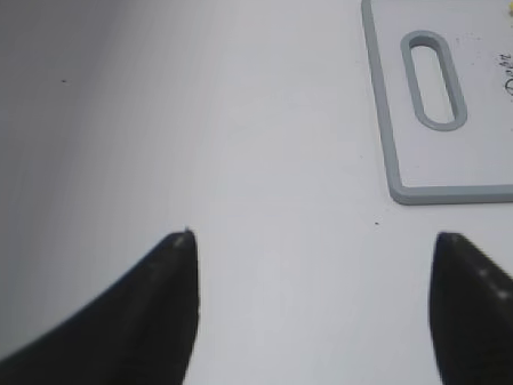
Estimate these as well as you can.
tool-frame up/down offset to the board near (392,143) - 8.7 cm down.
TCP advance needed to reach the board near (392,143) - 28.7 cm.
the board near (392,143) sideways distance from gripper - 6.3 cm right.
